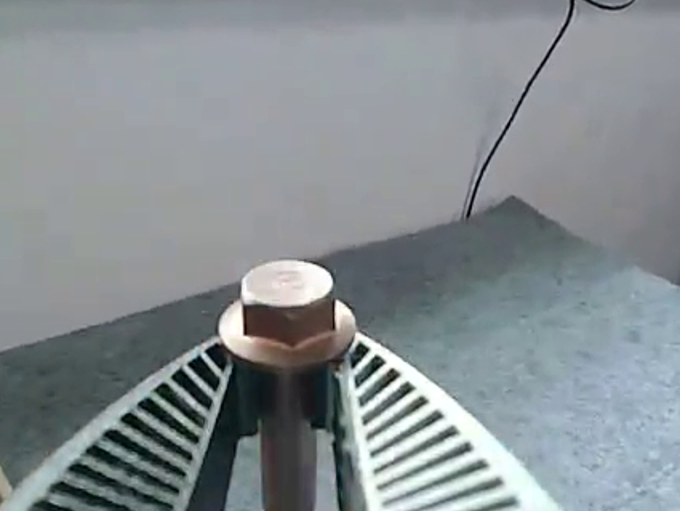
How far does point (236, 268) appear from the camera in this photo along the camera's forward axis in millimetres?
572

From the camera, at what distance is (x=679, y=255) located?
3.889 feet

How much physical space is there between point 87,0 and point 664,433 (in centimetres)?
45.4

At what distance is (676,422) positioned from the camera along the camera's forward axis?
1.687 feet

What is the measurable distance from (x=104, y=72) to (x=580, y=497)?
1.225ft

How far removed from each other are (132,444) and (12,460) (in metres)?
0.323

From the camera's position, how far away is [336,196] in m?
0.618

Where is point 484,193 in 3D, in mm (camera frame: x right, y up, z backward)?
(149, 65, -764)

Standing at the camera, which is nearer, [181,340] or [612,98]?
[181,340]

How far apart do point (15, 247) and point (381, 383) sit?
39.3 centimetres

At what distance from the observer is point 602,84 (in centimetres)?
81.8

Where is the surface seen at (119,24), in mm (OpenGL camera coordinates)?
(-131, 137, -420)

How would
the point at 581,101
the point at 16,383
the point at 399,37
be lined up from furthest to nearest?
the point at 581,101 → the point at 399,37 → the point at 16,383

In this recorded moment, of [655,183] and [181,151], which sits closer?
[181,151]

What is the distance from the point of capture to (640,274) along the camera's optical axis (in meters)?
0.712

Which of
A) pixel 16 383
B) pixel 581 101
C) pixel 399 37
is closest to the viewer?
pixel 16 383

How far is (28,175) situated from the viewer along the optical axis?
1.395 feet

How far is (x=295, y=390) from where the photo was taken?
11.3cm

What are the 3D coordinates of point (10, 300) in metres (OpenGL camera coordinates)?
(-0.209, -0.029, -0.452)

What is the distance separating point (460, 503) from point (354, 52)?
50.9 centimetres

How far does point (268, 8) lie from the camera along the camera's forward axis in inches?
19.20

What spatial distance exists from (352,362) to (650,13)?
0.832 meters
